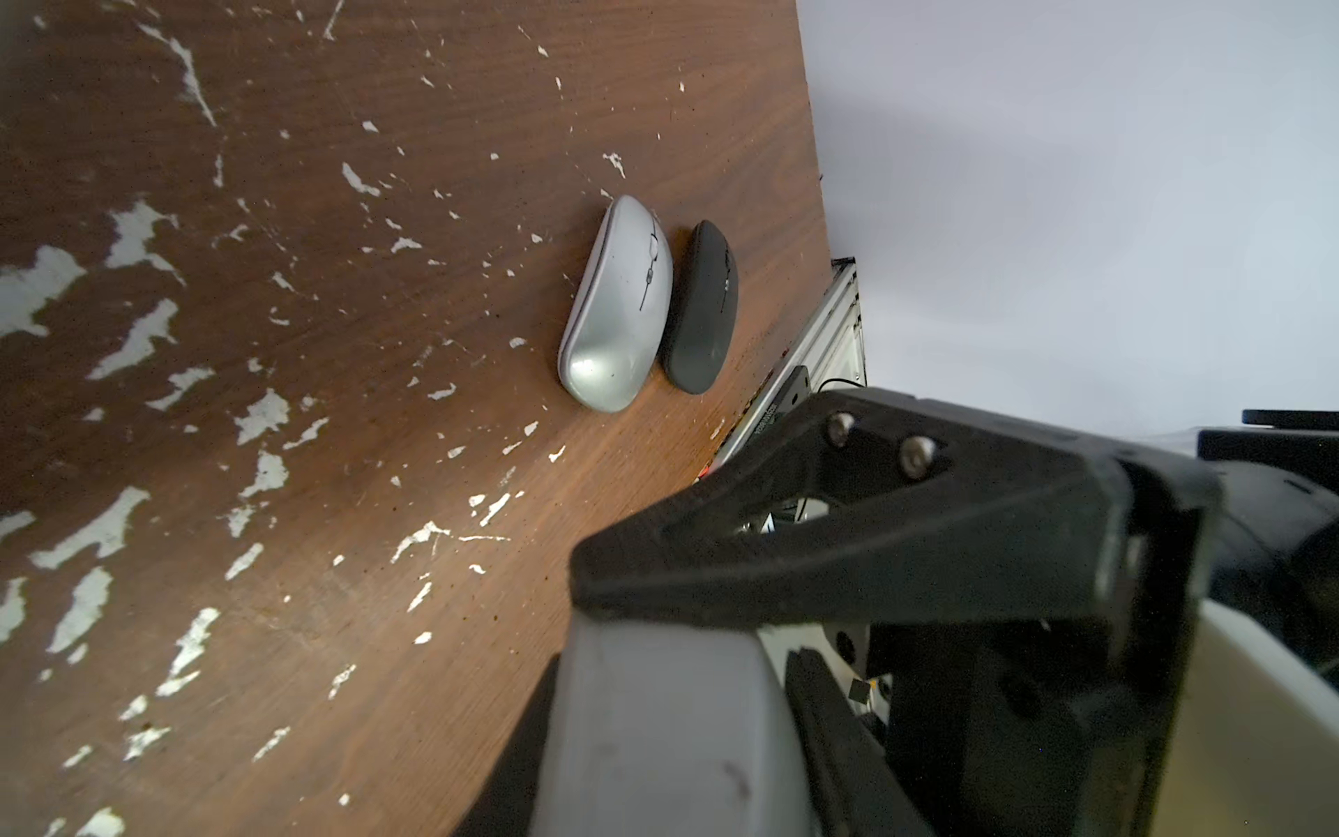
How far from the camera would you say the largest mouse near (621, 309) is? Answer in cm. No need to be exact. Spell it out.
Twenty-four centimetres.
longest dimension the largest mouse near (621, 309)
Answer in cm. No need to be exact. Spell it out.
Ten centimetres.
